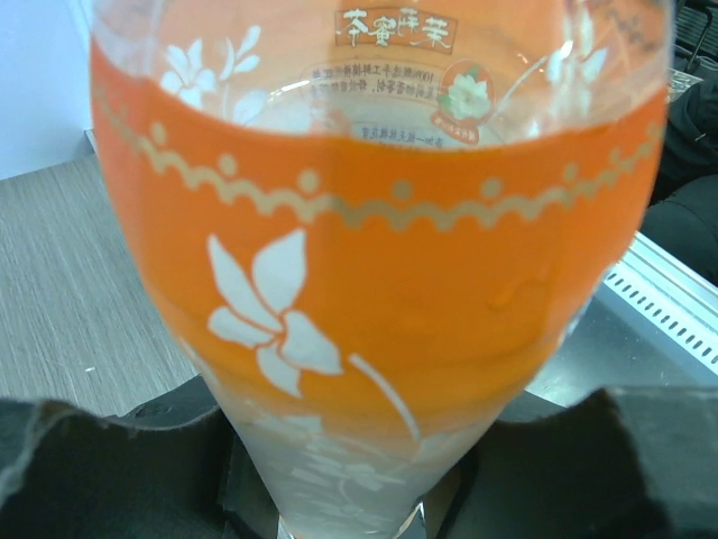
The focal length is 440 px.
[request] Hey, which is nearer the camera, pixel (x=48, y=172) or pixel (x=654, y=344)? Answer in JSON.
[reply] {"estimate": "pixel (x=654, y=344)"}
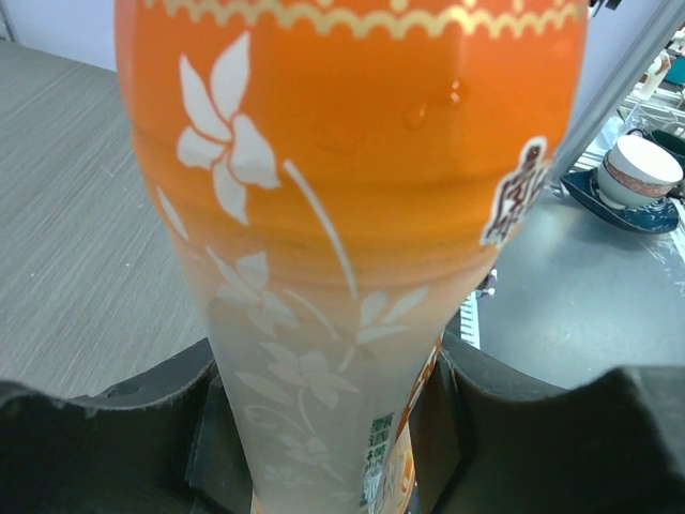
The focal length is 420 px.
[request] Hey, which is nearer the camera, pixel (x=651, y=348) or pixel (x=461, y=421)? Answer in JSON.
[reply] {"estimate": "pixel (x=461, y=421)"}
